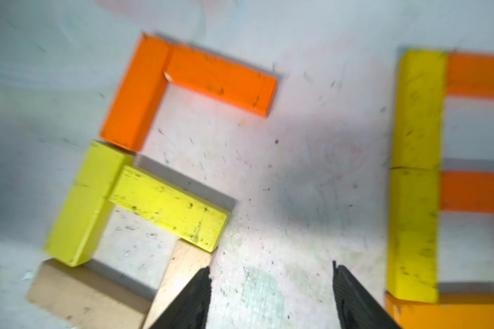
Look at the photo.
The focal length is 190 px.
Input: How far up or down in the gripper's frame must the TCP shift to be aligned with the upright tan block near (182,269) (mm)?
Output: Down: 43 mm.
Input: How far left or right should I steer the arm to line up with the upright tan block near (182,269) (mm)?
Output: Left: 65 mm.
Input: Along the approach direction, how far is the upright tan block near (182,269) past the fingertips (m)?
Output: About 0.03 m.
